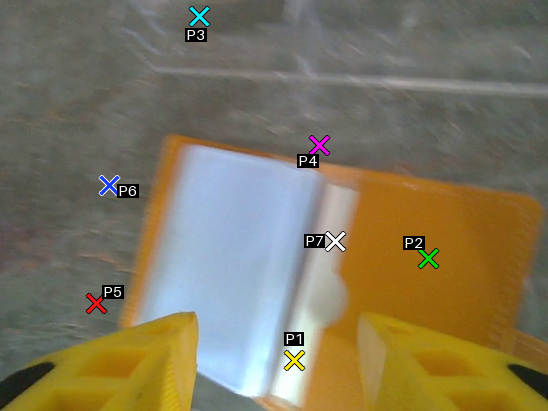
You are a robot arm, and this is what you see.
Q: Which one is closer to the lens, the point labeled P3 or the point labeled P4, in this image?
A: The point labeled P4
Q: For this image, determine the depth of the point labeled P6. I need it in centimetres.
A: Around 19.8 centimetres
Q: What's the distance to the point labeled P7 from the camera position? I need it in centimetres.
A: Around 13.4 centimetres
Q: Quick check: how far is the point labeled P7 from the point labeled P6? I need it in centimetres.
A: Around 14.1 centimetres
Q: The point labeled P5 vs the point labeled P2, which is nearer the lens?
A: The point labeled P2
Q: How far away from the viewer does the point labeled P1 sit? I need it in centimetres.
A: Around 13.3 centimetres
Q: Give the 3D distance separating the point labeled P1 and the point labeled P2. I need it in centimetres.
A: Around 6.6 centimetres
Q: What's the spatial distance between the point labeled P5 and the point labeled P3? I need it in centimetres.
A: Around 17.3 centimetres
